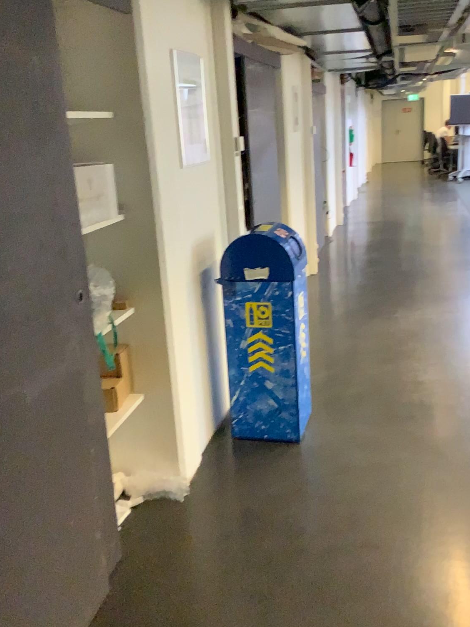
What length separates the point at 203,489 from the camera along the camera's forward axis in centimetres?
304

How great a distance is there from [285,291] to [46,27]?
1.76m

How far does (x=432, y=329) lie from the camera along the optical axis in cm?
492

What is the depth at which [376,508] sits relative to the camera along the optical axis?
2.80m

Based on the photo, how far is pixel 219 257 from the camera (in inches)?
127

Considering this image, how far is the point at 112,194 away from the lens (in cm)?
270

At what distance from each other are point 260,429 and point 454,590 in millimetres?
1338

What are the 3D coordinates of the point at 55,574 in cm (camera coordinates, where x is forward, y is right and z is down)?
(208, -54, 79)

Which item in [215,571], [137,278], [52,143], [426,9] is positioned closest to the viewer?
[52,143]

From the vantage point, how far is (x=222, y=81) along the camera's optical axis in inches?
145

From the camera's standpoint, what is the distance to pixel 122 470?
2962 mm

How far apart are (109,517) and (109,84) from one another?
1.68m

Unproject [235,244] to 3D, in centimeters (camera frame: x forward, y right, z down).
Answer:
(319, 0, -33)

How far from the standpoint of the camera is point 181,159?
316cm

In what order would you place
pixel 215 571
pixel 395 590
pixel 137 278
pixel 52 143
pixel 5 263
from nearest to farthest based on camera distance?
pixel 5 263 < pixel 52 143 < pixel 395 590 < pixel 215 571 < pixel 137 278

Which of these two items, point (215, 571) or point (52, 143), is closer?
point (52, 143)

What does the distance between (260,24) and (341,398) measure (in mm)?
2581

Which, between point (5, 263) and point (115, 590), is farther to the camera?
point (115, 590)

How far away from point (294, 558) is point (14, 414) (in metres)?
1.24

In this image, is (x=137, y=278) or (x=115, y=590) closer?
(x=115, y=590)

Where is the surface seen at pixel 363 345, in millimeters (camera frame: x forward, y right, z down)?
(4733, 916, 224)

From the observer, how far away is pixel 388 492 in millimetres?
2906

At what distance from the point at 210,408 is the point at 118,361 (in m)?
0.99
